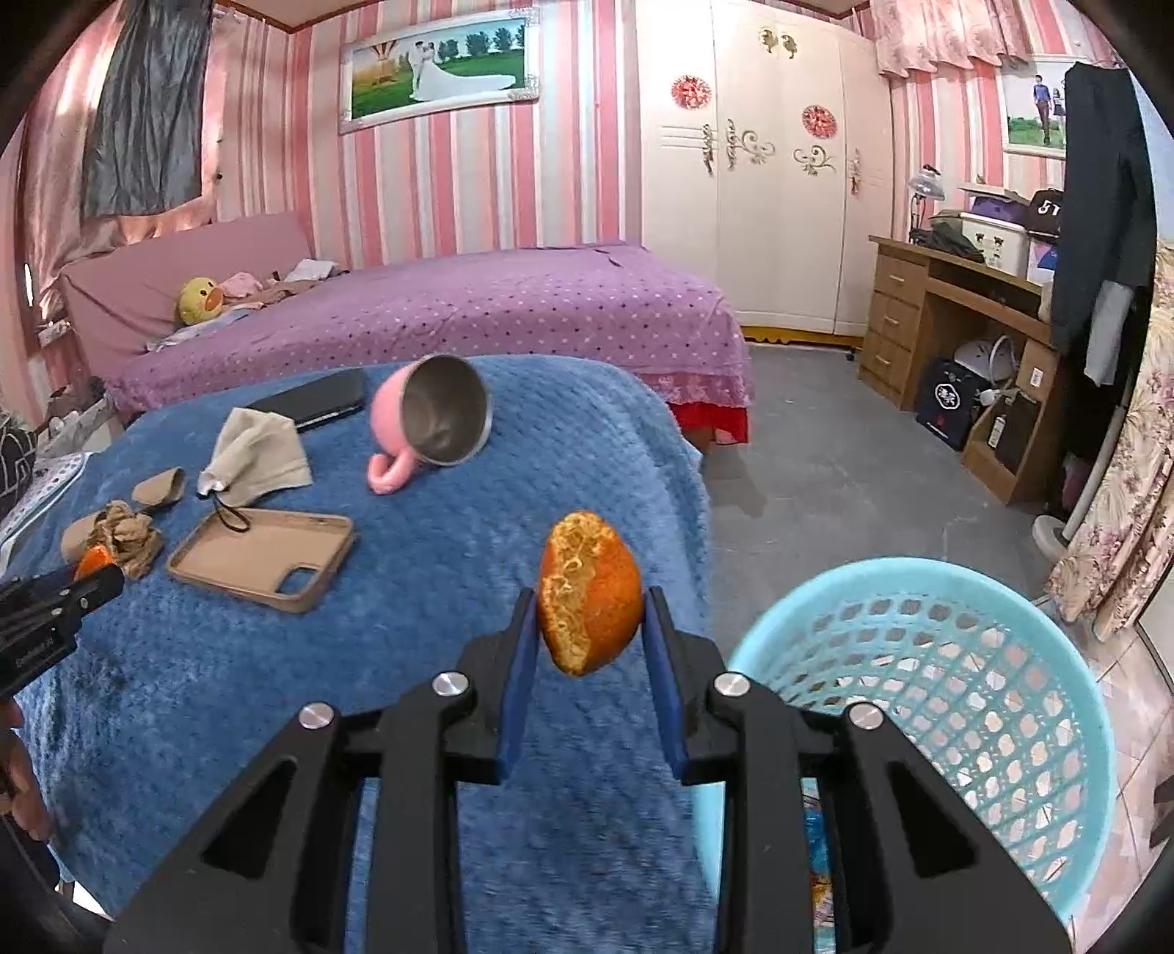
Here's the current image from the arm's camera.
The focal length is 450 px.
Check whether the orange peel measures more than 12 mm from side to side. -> Yes
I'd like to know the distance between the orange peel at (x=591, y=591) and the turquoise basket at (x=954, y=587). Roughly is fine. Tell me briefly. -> Around 247 mm.
